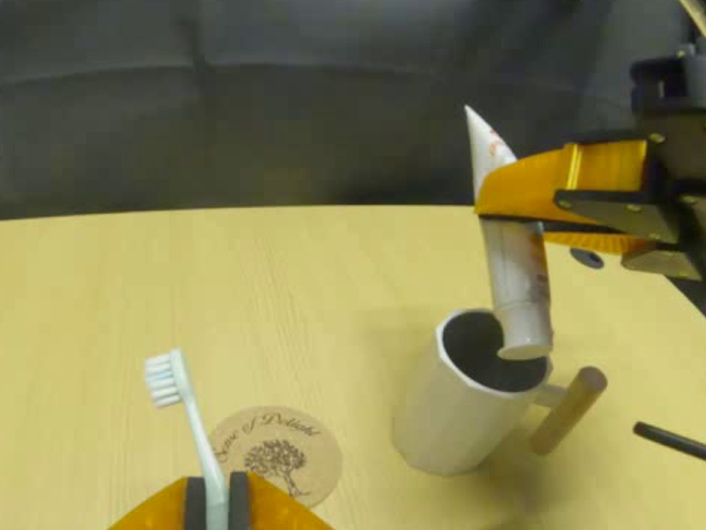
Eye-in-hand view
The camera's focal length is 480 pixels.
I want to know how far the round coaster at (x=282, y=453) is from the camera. 300 mm
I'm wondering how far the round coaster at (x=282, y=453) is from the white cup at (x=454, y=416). 121 mm
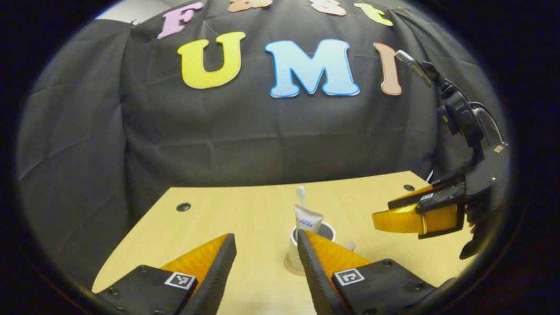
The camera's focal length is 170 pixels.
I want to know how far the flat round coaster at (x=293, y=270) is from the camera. 274 mm
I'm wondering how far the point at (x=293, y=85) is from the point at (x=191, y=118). 486 mm
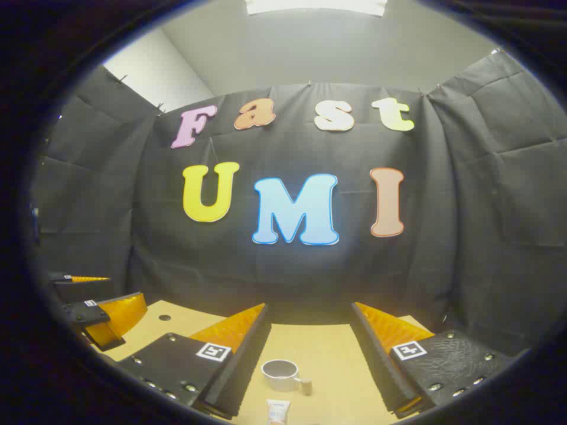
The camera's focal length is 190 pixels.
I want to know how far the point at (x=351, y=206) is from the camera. 695 mm
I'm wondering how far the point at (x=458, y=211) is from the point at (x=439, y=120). 629 mm
